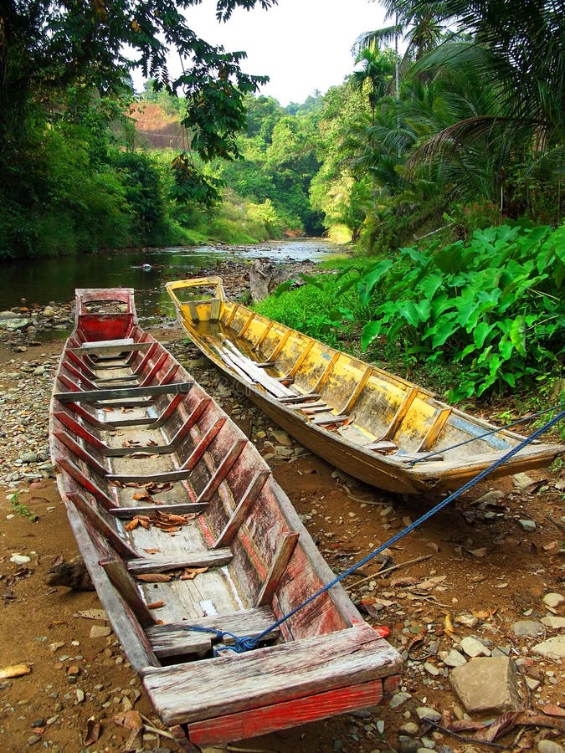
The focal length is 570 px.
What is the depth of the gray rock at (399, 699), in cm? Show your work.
Opposite edges: (390, 707), (408, 693)
True span ≈ 11.7 cm
Span in pixels = √((408 − 390)² + (707 − 693)²) = 23 px
Depth = focal length × true span ÷ span in pixels = 570 × 11.7 ÷ 23 = 290.0 cm
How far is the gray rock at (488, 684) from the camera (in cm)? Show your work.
Opposite edges: (450, 682), (516, 682)
True span ≈ 32.9 cm
Span in pixels = 516 − 450 = 66 px
Depth = focal length × true span ÷ span in pixels = 570 × 32.9 ÷ 66 = 284.1 cm
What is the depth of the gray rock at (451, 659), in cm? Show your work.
Opposite edges: (441, 658), (465, 658)
True span ≈ 13.4 cm
Span in pixels = 465 − 441 = 24 px
Depth = focal length × true span ÷ span in pixels = 570 × 13.4 ÷ 24 = 318.2 cm
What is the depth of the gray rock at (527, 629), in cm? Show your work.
Opposite edges: (511, 628), (543, 628)
True span ≈ 18.7 cm
Span in pixels = 543 − 511 = 32 px
Depth = focal length × true span ÷ span in pixels = 570 × 18.7 ÷ 32 = 333.1 cm
